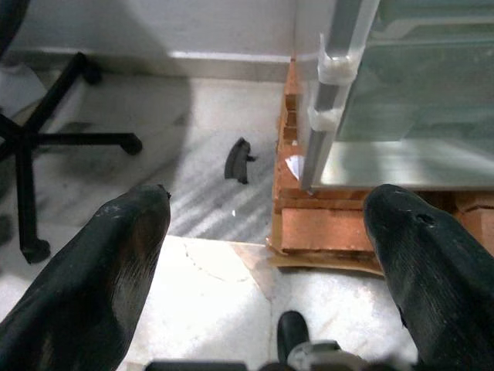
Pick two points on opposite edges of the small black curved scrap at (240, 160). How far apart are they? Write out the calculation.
Physical span ~ 11.0 cm
Opposite edges: (234, 178), (247, 141)
Span in the image = sqrt((247 - 234)**2 + (178 - 141)**2) = 39 px
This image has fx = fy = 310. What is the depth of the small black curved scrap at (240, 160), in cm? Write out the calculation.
Distance = focal length * physical span / span in the image = 310 * 11.0 / 39 = 87.4 cm
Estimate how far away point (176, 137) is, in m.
0.88
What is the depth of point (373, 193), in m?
0.09
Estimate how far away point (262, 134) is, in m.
0.86
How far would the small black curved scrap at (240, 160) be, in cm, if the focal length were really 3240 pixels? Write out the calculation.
Distance = focal length * physical span / span in the image = 3240 * 11.0 / 39 = 913.8 cm
